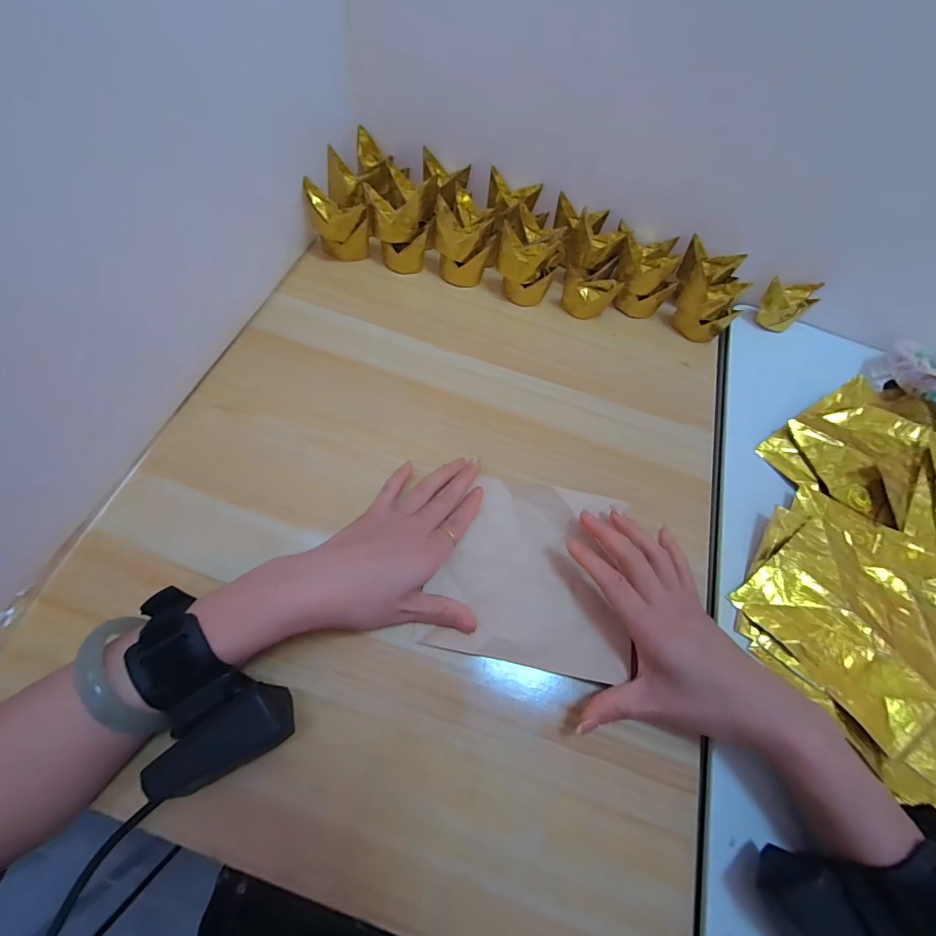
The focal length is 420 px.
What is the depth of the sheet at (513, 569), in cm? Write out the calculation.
Endpoints: (419, 640), (630, 640)
True size ≈ 15.8 cm
Size in pixels = 630 - 419 = 211 px
Depth = focal length * true size / size in pixels = 420 * 15.8 / 211 = 31.5 cm
